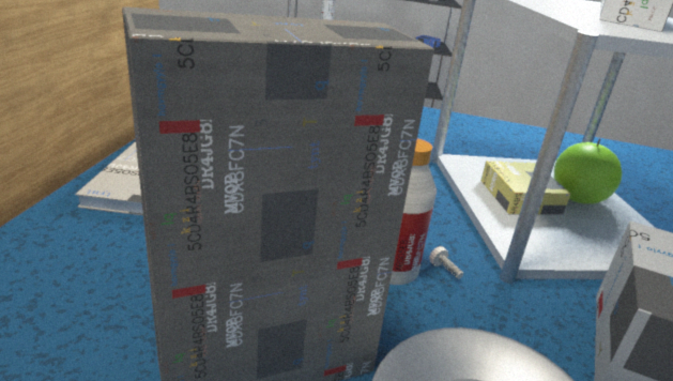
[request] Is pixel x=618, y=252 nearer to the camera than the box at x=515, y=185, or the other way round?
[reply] pixel x=618, y=252
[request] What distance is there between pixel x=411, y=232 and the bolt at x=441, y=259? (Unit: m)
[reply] 0.069 m
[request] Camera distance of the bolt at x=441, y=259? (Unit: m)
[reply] 0.488 m
